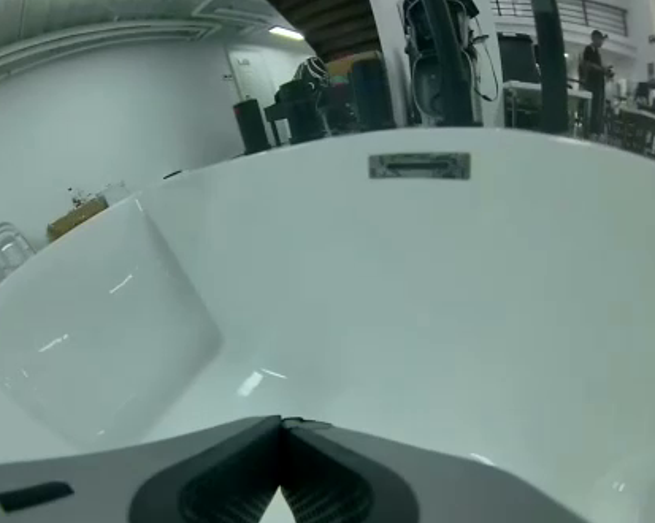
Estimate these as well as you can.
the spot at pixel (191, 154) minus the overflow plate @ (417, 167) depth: 2.8 meters
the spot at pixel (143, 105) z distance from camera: 2.3 meters
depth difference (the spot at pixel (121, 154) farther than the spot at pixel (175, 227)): 1.7 meters
